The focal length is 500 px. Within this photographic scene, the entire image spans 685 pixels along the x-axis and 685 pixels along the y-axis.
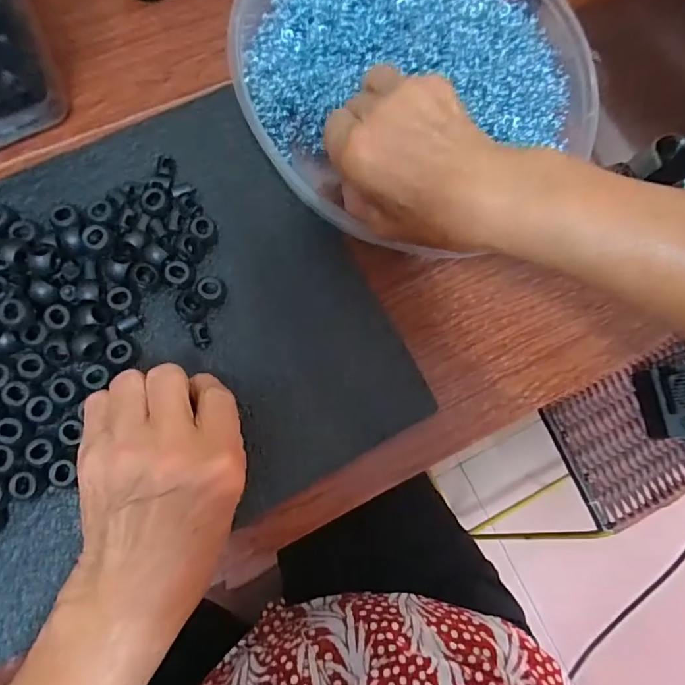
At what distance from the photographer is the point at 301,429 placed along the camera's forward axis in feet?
0.948

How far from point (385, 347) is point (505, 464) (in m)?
0.648

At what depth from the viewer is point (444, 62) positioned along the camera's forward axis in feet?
1.040

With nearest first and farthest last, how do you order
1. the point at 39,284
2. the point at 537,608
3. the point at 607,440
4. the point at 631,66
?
the point at 39,284
the point at 607,440
the point at 537,608
the point at 631,66

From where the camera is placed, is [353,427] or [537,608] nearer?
[353,427]

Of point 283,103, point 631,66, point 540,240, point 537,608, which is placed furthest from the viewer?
point 631,66

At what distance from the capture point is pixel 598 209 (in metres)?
0.217

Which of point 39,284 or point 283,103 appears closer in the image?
point 39,284

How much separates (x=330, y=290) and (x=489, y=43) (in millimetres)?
184

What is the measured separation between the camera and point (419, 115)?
0.247 metres

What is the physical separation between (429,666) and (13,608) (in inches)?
9.52

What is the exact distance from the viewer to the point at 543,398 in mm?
331

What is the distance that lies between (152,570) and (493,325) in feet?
0.823

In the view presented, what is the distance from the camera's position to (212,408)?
233 millimetres

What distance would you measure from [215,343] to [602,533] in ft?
1.551

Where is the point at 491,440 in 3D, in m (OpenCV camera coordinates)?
(0.259, 0.175, 0.868)

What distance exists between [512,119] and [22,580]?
0.390 meters

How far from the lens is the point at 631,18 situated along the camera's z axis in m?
1.220

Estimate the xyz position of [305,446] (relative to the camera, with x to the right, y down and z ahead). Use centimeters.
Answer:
(-2.2, 6.2, 28.9)

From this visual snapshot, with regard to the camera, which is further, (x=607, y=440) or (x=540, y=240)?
(x=607, y=440)

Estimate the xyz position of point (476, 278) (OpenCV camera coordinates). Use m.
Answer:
(0.090, -0.042, 0.344)

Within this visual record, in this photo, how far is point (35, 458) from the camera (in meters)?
0.258

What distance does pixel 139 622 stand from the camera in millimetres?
198
